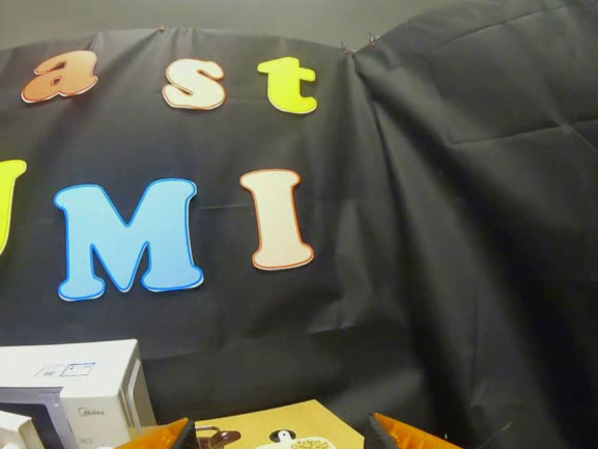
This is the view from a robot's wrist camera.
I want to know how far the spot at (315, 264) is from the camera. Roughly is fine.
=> approx. 86 centimetres
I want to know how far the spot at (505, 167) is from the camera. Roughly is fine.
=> approx. 71 centimetres
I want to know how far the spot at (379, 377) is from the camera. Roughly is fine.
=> approx. 79 centimetres
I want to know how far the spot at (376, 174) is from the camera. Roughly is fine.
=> approx. 98 centimetres
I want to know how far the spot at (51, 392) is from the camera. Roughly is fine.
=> approx. 27 centimetres
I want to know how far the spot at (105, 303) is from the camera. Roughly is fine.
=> approx. 63 centimetres
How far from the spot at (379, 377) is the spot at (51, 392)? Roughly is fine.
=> approx. 79 centimetres
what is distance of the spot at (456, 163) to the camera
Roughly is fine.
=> approx. 82 centimetres
